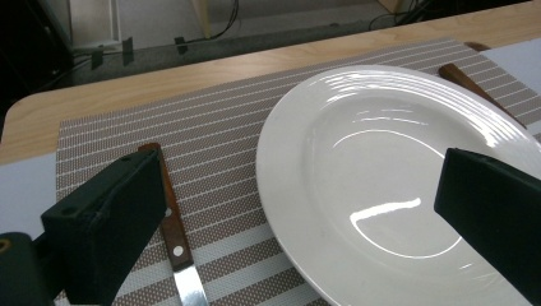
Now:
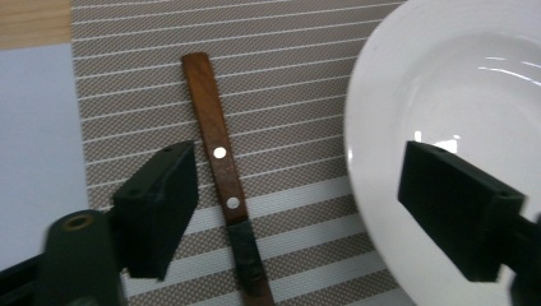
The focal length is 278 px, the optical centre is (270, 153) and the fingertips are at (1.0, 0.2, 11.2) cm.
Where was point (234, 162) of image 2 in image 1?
[181, 220]
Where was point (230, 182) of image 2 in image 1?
[176, 235]
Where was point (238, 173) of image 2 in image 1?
[185, 229]
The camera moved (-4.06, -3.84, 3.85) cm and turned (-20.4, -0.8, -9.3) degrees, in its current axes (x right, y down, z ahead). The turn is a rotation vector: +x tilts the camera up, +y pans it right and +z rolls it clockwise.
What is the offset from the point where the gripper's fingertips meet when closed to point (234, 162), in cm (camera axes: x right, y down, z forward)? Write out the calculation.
Match in image 1: (181, 220)
Lens distortion: small
Without the rotation = (181, 220) rotated by (20.4, 0.8, 9.3) degrees = (185, 105)
Parallax in y = 105 - 162 = -57 px
Pixels from centre = 105 - 153 = -48 px
Depth = (focal length * move down - pixels from centre * move ahead) / parallax = (278 * (-3.84) - (-48) * 3.85) / (-57) = (-1067.52 - (-184.8)) / (-57) = -882.72 / (-57) = 15.5 cm
Right of the camera = (x - centre x) * depth / focal length = (234 - 270) * 15.5 / 278 = -2.0 cm
Down from the camera = (y - centre y) * depth / focal length = (162 - 153) * 15.5 / 278 = 0.5 cm
Offset = (right, down, depth) - fingertips = (-2.0, 0.5, 15.5) - (1.0, 0.2, 11.2) = (-3.0, 0.3, 4.3) cm
Would the fingertips close on that exact spot? no
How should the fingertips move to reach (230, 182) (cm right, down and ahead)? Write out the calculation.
Match in image 1: (176, 235)
Lens distortion: small
Without the rotation = (176, 235) rotated by (20.4, 0.8, 9.3) degrees = (179, 119)
Parallax in y = 119 - 182 = -63 px
Pixels from centre = 119 - 153 = -34 px
Depth = (focal length * move down - pixels from centre * move ahead) / parallax = (278 * (-3.84) - (-34) * 3.85) / (-63) = (-1067.52 - (-130.9)) / (-63) = -936.62 / (-63) = 14.9 cm
Right of the camera = (x - centre x) * depth / focal length = (230 - 270) * 14.9 / 278 = -2.1 cm
Down from the camera = (y - centre y) * depth / focal length = (182 - 153) * 14.9 / 278 = 1.6 cm
Offset = (right, down, depth) - fingertips = (-2.1, 1.6, 14.9) - (1.0, 0.2, 11.2) = (-3.1, 1.4, 3.7) cm
Would the fingertips close on that exact spot? no
